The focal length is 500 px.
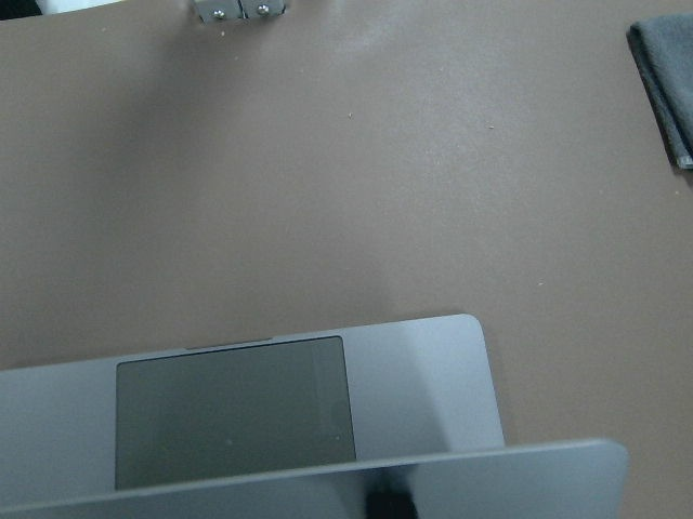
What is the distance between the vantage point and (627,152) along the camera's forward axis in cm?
34.1

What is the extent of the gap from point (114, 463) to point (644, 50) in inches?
17.41

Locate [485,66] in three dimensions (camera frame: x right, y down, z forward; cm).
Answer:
(10.0, -13.9, 36.4)

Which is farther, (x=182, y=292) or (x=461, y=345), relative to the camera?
(x=182, y=292)

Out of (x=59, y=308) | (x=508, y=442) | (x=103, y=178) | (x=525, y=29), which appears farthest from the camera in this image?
(x=525, y=29)

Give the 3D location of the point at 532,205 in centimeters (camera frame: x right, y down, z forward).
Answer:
(12.2, -3.5, 33.2)

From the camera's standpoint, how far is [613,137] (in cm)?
34.4

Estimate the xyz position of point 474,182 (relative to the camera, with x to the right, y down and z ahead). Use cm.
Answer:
(8.6, -5.1, 33.8)

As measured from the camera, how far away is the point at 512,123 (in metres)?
0.350

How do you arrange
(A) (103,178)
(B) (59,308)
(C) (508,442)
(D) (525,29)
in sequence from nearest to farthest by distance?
(C) (508,442) < (B) (59,308) < (A) (103,178) < (D) (525,29)

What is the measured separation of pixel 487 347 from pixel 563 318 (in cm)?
5.1

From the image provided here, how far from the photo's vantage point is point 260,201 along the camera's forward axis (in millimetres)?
339

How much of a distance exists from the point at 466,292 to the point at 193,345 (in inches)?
6.88

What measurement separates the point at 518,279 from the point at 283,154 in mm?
179

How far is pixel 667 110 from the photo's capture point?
1.123 feet

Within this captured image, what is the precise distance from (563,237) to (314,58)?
21.7 centimetres

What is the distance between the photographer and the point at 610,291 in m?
0.315

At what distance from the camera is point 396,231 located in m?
0.330

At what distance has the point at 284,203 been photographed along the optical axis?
0.338 metres

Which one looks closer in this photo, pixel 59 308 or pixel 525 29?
pixel 59 308

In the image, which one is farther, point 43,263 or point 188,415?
point 43,263

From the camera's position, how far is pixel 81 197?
34.4cm

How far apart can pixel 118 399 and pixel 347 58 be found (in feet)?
0.910
